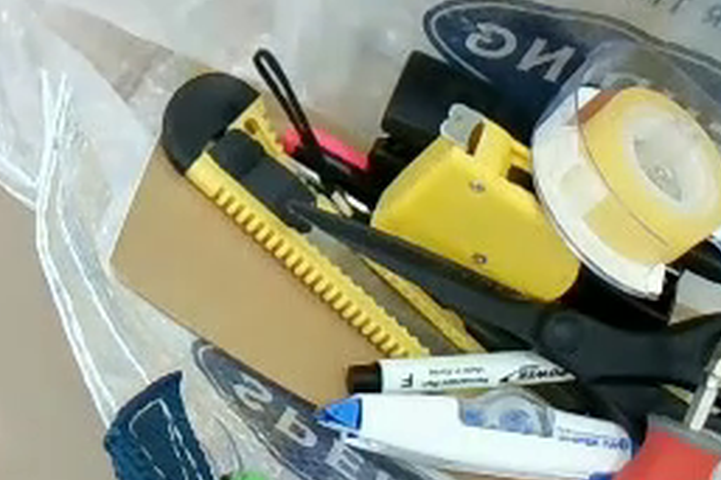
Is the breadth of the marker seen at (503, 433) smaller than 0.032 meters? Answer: Yes
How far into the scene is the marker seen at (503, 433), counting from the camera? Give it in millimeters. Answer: 222 millimeters
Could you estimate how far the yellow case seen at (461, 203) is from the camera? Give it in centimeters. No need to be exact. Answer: 20 centimeters
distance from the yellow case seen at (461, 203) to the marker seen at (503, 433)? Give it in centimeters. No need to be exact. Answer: 5 centimeters
